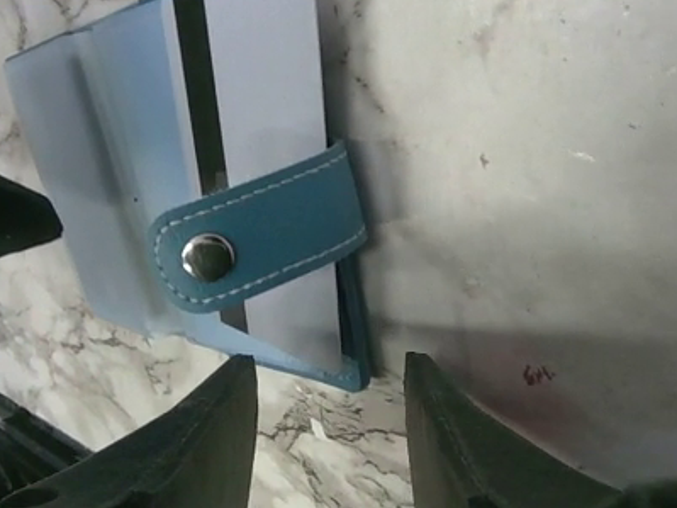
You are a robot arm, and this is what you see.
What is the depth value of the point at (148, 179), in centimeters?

19.5 cm

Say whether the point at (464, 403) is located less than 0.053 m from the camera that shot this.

No

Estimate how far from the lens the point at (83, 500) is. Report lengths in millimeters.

72 mm

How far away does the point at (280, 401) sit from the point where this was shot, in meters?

0.205 m

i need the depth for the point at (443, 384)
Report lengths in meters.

0.118 m

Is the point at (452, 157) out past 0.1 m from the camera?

Yes

